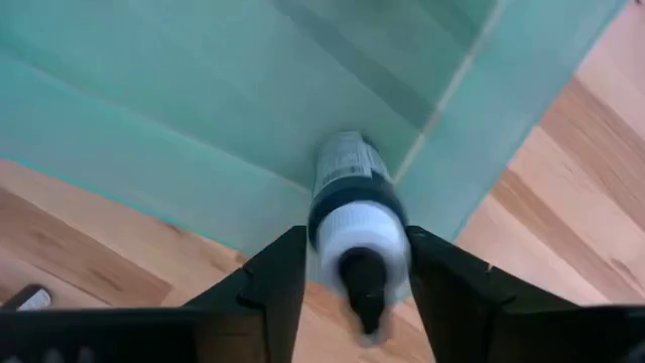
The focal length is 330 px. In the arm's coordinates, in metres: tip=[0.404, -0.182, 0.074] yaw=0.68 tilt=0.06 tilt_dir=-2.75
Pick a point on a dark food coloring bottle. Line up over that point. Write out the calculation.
Dark food coloring bottle: pixel (359, 227)
Where the gripper would land: (356, 238)
Error right in the image: about 0.000 m
Error up in the image: about 0.014 m
Image right, in the arm's axes = (cos(yaw), sin(yaw)) = (cos(0.68), sin(0.68)) = (0.778, 0.629)
Image up, in the arm's axes = (-sin(yaw), cos(yaw)) = (-0.629, 0.778)
Move = error right * image right + error up * image up = 0.000 * (0.778, 0.629) + 0.014 * (-0.629, 0.778) = (-0.009, 0.011) m
Goal = tip + move = (0.404, -0.182) + (-0.009, 0.011) = (0.395, -0.171) m
Length of the move = sqrt((-0.009)^2 + 0.011^2) = 0.014 m
Lined up already (within 0.02 m)? 0.014 < 0.02, so yes
